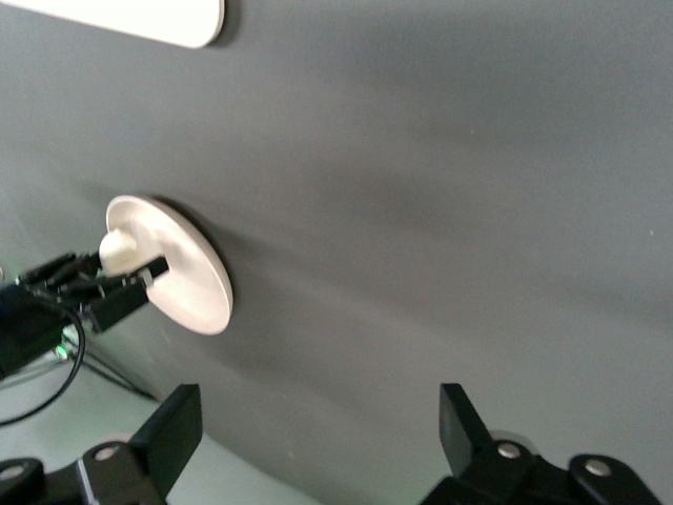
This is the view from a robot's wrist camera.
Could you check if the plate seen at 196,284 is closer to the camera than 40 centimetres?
no
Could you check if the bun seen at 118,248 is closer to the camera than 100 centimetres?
yes
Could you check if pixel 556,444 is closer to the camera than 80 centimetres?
yes
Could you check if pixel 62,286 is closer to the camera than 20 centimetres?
no
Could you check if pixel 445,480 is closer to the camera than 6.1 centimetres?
no
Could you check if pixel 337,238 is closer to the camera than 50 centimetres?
yes
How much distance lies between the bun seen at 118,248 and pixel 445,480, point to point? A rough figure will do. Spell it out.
fifty-two centimetres
